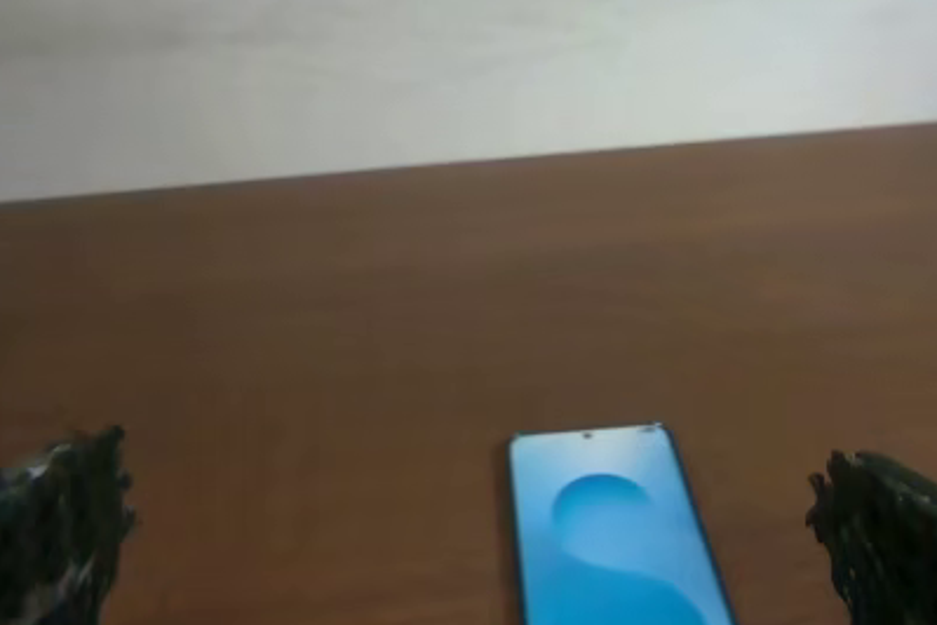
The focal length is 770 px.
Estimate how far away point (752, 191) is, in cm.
56.6
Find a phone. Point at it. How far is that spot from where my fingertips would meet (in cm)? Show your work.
Where the fingertips would meet: at (479, 485), depth: about 9.5 cm
Phone: at (618, 574), depth: about 28.8 cm
Forward = object depth - fingertip depth = 28.8 - 9.5 = 19.3 cm
Right of the fingertips: about 5.1 cm
Down from the fingertips: about 10.3 cm
Distance = sqrt(forward^2 + right^2 + down^2) = sqrt(19.3^2 + 5.1^2 + 10.3^2) = 22.5 cm
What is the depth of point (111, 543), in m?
0.094
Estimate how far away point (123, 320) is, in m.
0.460
